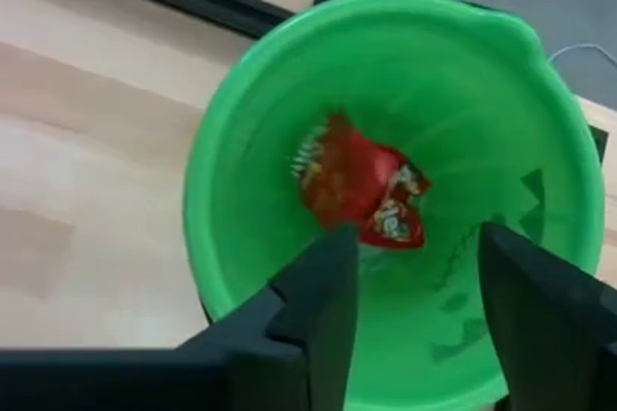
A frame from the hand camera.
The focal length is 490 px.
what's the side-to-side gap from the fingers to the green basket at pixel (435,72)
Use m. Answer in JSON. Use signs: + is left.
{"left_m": -0.014}
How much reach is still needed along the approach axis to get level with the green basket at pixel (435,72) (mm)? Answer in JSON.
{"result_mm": 143}
